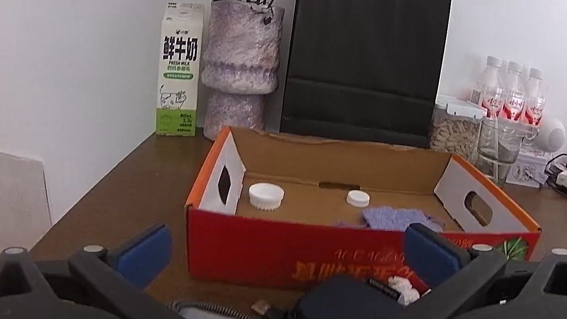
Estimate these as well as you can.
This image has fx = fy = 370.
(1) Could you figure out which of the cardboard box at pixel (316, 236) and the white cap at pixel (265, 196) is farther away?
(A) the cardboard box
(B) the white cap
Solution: (B) the white cap
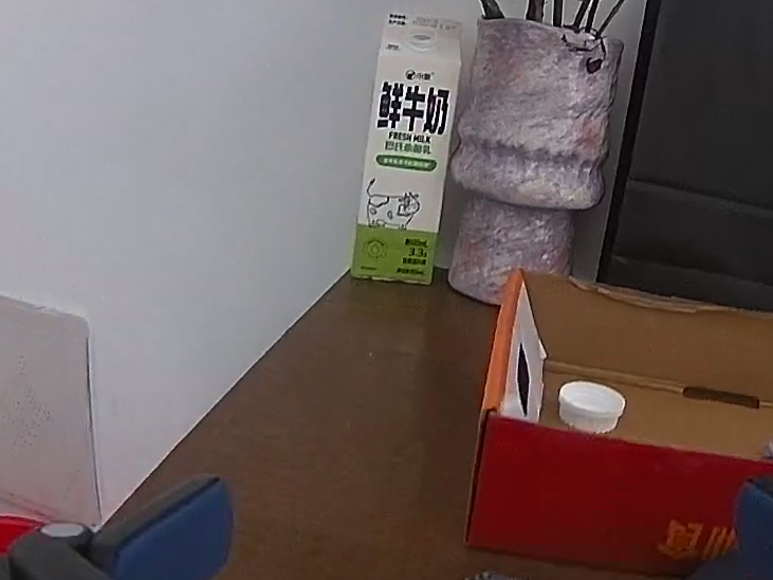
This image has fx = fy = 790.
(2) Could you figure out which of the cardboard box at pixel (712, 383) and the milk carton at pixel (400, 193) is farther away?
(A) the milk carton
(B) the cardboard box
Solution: (A) the milk carton
